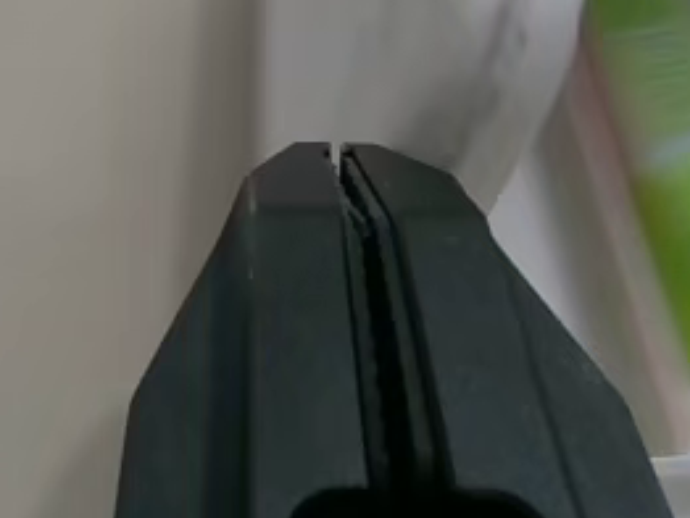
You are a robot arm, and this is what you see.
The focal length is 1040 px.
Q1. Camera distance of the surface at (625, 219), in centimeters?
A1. 18.4 cm

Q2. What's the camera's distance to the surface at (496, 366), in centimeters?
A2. 6.7 cm

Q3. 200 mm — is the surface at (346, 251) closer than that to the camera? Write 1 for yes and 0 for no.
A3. 1

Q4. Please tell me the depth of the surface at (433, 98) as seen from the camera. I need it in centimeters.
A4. 9.7 cm

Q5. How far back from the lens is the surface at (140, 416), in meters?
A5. 0.065 m

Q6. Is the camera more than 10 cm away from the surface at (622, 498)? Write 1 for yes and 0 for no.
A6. 0

